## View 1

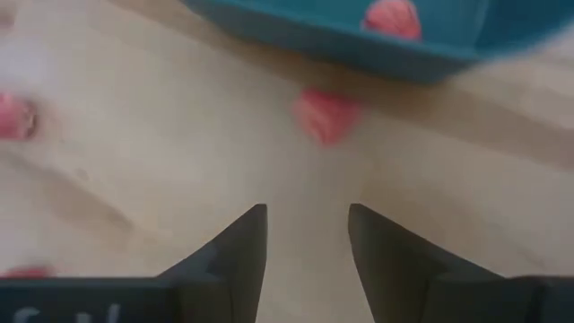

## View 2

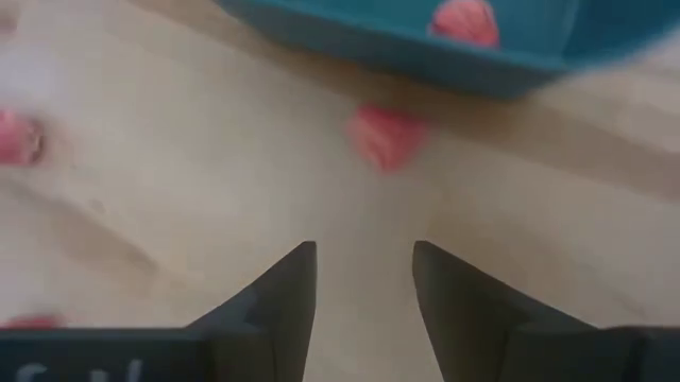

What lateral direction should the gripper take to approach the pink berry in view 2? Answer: left
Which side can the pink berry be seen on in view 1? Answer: left
